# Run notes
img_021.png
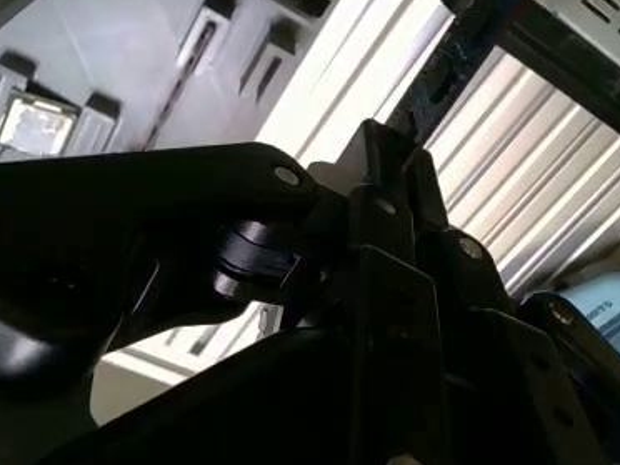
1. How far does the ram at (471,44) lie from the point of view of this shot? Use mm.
139 mm
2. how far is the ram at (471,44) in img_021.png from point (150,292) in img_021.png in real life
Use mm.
87 mm
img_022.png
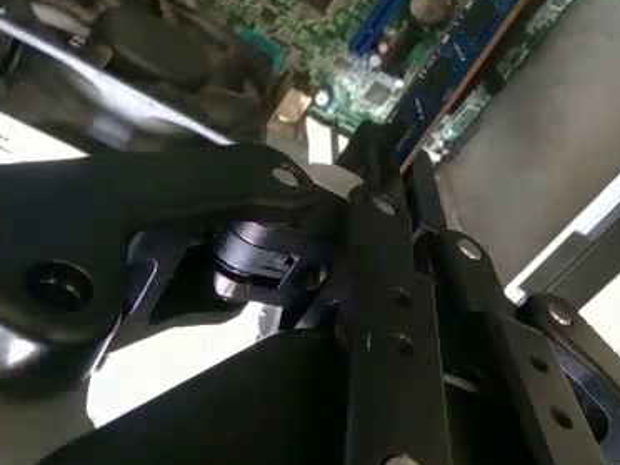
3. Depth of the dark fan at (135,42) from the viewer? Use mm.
230 mm
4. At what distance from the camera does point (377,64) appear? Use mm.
341 mm
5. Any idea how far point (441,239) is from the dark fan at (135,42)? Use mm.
152 mm
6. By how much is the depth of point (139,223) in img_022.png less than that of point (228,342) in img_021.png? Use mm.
398 mm
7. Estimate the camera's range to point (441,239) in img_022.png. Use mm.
124 mm
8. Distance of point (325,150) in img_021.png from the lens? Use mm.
389 mm
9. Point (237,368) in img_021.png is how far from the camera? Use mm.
79 mm
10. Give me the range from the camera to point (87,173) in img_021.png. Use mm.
89 mm
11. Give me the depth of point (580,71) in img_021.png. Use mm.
208 mm
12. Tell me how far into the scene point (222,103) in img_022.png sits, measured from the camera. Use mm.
233 mm
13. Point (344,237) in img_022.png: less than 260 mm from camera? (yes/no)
yes
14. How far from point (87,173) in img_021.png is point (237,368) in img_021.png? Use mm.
33 mm
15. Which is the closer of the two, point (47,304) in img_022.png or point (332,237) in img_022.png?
point (47,304) in img_022.png
